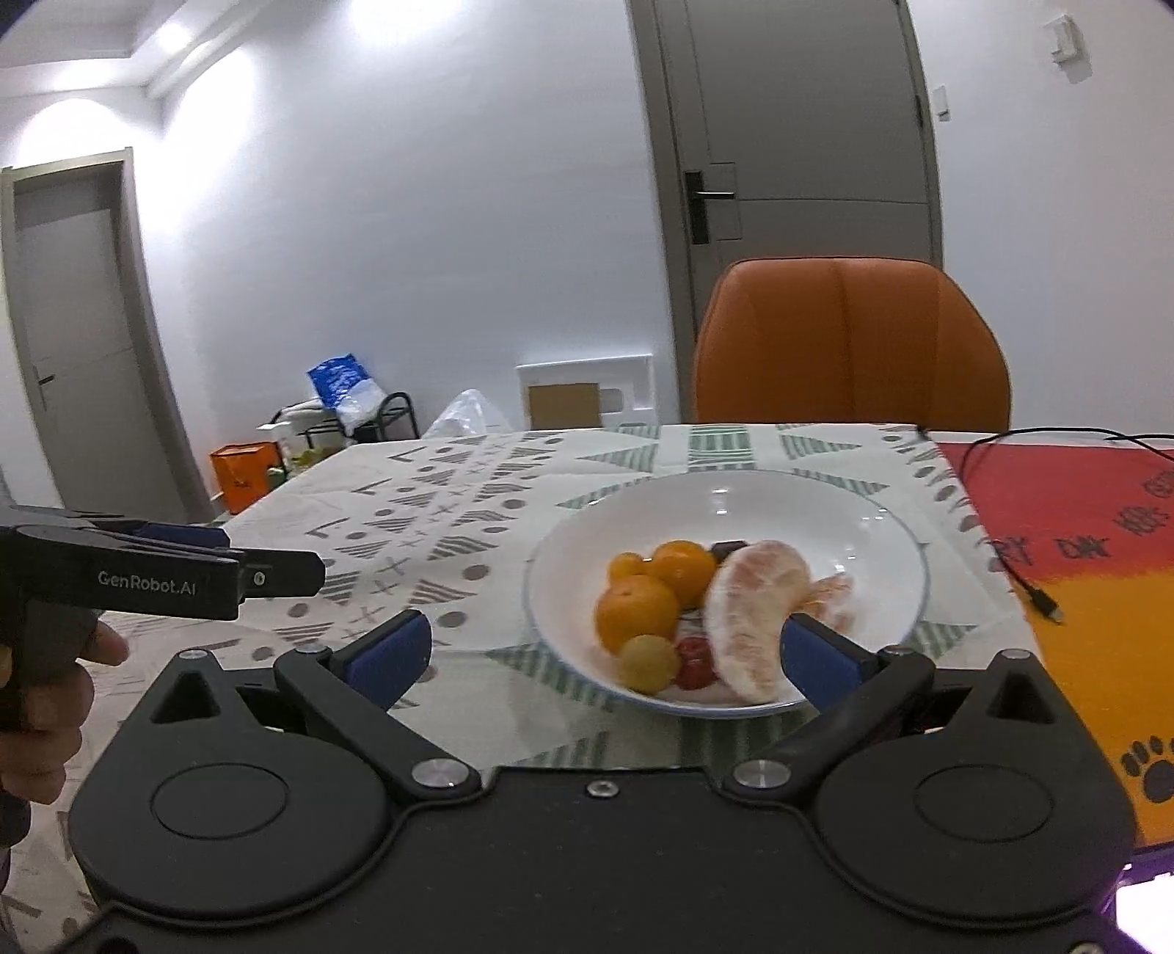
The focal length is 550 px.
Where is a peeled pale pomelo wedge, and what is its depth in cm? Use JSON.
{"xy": [764, 581], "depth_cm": 24.3}
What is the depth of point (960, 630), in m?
0.233
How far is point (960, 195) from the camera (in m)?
1.124
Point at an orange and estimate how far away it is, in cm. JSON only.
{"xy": [633, 607], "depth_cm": 24.4}
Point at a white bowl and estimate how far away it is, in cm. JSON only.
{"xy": [841, 531], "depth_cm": 29.6}
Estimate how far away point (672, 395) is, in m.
1.755
